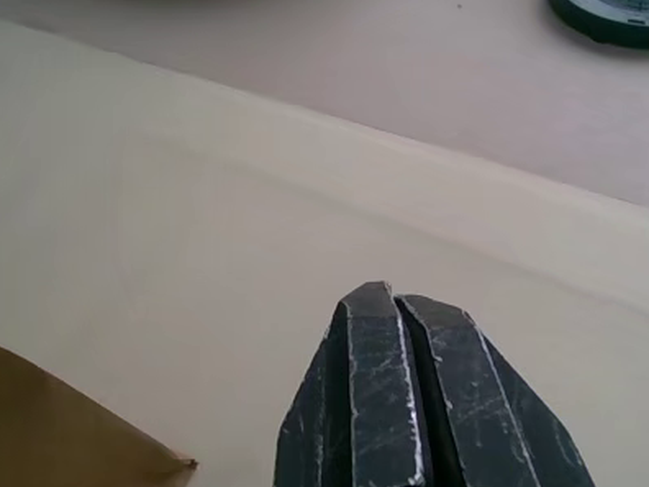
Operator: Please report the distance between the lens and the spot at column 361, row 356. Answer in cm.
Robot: Looks like 7.1 centimetres.
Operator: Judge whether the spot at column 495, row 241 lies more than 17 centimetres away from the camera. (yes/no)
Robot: Yes.
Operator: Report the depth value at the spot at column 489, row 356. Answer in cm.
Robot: Maybe 7.2 centimetres.
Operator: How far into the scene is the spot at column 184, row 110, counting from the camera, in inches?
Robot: Close to 14.4 inches.
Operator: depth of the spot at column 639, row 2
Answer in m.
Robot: Roughly 0.357 metres from the viewpoint.
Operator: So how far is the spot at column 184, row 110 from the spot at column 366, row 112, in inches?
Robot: That's roughly 4.1 inches.
